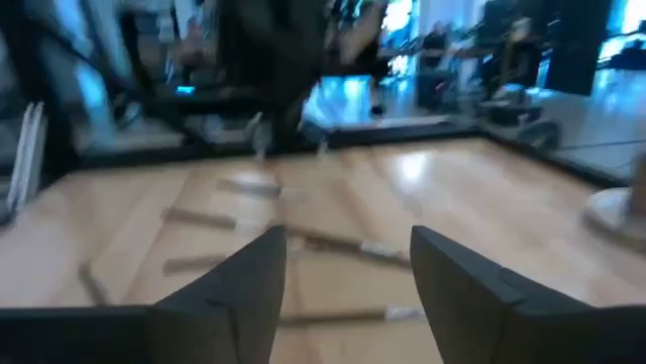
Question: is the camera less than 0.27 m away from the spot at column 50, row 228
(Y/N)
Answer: N

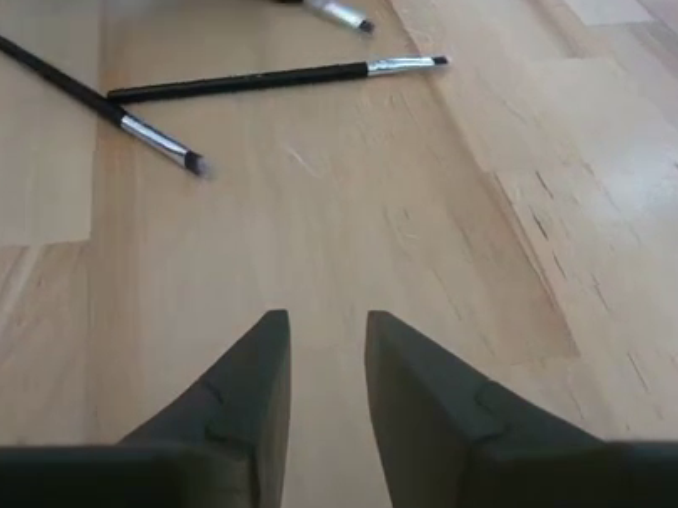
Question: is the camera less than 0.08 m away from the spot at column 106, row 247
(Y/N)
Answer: N

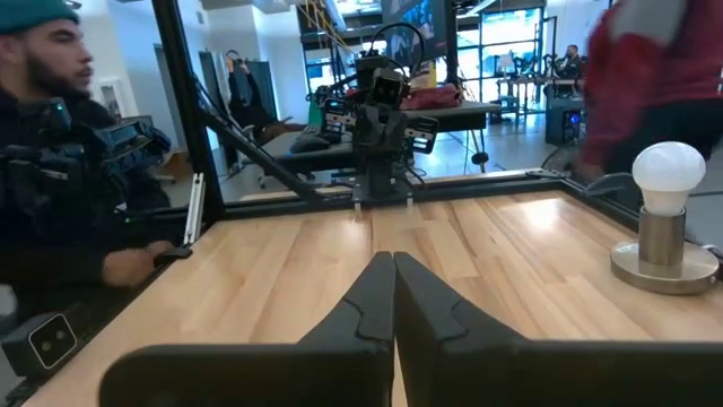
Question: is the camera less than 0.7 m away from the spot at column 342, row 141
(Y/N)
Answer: N

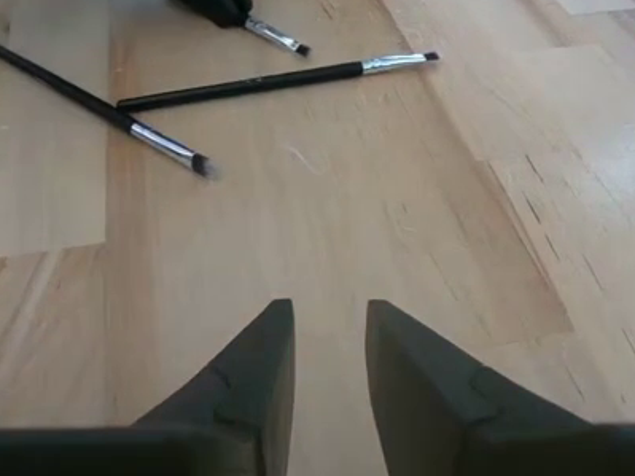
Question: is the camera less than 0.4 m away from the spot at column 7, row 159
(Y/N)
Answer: Y

